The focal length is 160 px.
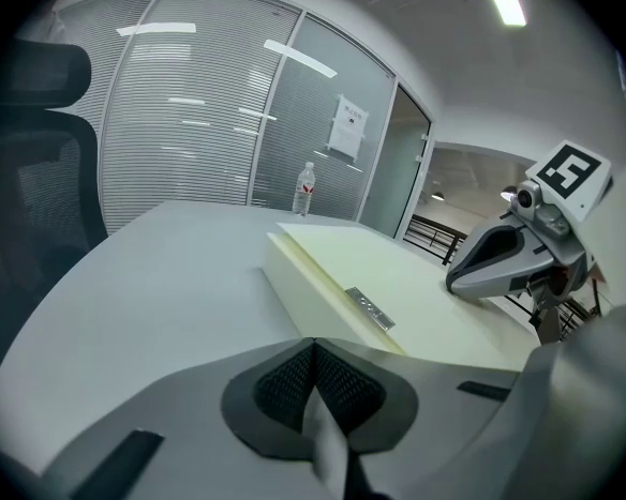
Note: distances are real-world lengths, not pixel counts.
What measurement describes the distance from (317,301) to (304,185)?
0.56 metres

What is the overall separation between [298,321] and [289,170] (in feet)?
3.86

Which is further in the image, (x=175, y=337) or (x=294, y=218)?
(x=294, y=218)

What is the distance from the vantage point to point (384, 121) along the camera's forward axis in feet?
4.08

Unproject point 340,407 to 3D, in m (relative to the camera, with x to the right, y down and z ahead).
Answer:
(0.016, 0.091, 0.069)

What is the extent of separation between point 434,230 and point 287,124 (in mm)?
2261

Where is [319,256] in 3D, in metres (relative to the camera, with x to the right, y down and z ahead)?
(0.007, 0.007, 0.166)

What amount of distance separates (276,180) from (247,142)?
318 mm

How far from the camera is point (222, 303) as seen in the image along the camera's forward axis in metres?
0.14

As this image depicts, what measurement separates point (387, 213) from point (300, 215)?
5.309ft

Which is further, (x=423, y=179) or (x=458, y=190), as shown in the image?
(x=458, y=190)

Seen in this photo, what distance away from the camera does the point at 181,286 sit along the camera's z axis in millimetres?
141

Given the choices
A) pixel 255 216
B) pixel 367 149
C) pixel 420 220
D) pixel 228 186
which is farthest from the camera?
pixel 420 220

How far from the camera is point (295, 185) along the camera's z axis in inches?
46.62

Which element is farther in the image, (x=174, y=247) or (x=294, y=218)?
(x=294, y=218)

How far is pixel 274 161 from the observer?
1.04m

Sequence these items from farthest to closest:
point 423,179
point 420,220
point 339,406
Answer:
point 420,220 > point 423,179 > point 339,406

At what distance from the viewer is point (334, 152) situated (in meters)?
1.20

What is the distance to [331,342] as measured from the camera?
95mm

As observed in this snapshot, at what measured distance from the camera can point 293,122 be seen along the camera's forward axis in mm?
968

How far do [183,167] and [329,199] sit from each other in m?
1.09

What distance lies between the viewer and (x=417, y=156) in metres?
1.73

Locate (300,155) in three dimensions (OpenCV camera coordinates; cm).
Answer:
(-9.1, -69.2, 109.9)
